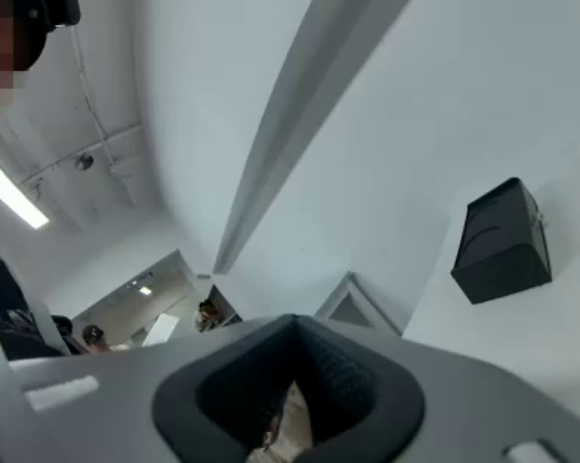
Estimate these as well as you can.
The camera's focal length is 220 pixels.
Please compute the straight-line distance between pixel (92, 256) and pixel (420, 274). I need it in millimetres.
around 3526 millimetres
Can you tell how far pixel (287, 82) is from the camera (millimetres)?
around 616 millimetres
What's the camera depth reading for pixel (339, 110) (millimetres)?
around 656 millimetres
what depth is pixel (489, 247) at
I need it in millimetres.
around 270 millimetres
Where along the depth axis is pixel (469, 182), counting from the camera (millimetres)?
around 508 millimetres
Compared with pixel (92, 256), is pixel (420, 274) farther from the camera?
no
